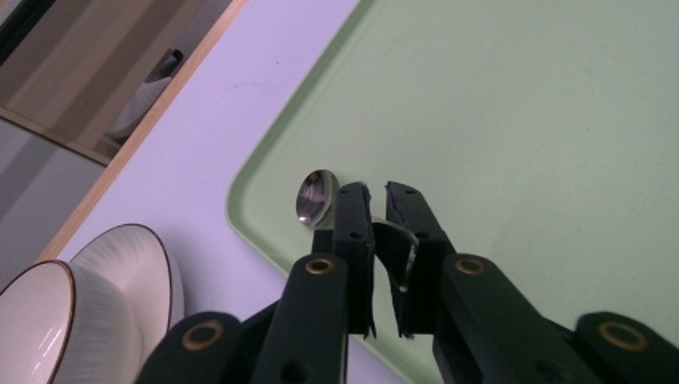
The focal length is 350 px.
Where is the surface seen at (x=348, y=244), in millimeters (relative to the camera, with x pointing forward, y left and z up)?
(78, -2, -12)

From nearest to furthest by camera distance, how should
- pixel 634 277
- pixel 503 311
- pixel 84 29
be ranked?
pixel 503 311 → pixel 634 277 → pixel 84 29

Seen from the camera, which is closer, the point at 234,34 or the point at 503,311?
the point at 503,311

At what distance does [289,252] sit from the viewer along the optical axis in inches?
8.59

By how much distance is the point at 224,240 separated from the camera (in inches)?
10.04

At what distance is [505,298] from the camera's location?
0.06 m

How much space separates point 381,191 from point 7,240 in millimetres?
1422

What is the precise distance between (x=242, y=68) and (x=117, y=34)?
1127 millimetres

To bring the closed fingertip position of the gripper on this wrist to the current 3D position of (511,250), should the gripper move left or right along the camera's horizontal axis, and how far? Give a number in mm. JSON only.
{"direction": "right", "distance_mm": 68}

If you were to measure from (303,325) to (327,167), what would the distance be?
18.2cm

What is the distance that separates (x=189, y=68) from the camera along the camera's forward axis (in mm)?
458

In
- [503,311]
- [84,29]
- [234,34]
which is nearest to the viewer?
[503,311]

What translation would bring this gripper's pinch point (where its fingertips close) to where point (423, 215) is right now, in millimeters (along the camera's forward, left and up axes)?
(-23, -12, 1)

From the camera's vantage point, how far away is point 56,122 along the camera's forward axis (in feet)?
3.65

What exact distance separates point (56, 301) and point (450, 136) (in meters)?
0.28

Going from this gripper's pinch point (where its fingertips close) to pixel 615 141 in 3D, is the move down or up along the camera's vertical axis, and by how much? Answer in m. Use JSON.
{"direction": "up", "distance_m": 0.030}

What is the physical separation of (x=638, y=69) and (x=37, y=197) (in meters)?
1.48

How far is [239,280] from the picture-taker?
9.12 inches

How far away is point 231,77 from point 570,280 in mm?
332

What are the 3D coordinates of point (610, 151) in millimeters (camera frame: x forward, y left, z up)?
(154, -121, 18)

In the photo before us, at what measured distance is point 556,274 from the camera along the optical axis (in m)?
0.14

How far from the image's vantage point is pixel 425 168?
196mm

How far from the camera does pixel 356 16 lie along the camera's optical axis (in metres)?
0.28

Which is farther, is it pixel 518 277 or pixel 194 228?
pixel 194 228

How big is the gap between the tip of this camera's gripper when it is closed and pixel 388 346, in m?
0.08

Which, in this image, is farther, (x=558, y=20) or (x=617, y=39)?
(x=558, y=20)

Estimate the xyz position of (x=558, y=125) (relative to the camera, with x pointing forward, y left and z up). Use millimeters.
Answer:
(170, -107, 33)
